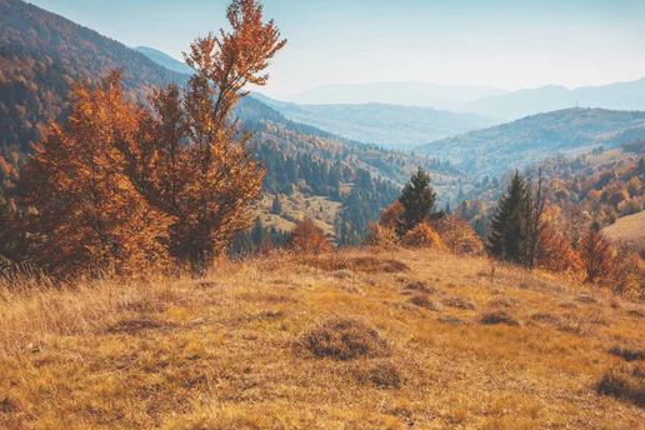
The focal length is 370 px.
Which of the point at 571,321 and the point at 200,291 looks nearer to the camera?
the point at 200,291

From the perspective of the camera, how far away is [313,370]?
27.1 ft

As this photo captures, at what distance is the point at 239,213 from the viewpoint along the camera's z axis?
18.5m

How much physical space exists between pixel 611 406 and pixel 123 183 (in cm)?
1976

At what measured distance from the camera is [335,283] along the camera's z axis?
57.2ft

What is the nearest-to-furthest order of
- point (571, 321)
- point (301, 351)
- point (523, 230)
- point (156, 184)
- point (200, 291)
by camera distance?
point (301, 351)
point (200, 291)
point (571, 321)
point (156, 184)
point (523, 230)

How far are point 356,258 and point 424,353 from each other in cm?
1435

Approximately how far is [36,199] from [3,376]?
17.8 m

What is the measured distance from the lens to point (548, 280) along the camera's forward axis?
27760 millimetres

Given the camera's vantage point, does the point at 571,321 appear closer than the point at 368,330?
No

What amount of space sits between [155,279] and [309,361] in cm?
896

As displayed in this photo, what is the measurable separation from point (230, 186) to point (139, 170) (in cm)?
464

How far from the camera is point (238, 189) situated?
18.1 metres

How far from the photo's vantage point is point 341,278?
18.9m

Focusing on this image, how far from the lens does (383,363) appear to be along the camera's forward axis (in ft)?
28.6

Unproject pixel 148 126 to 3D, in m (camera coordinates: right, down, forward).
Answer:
(-8.83, -4.49, 19.13)

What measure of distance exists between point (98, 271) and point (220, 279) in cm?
550

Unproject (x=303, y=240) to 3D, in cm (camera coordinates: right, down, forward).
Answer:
(-358, 493, 7076)

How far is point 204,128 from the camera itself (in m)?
17.6

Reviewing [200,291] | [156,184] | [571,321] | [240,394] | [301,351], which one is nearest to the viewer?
[240,394]

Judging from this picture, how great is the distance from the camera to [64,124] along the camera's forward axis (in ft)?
74.0

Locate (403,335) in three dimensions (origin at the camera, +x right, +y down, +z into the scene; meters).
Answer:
(2.54, 3.77, 11.36)

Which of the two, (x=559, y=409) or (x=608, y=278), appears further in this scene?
(x=608, y=278)
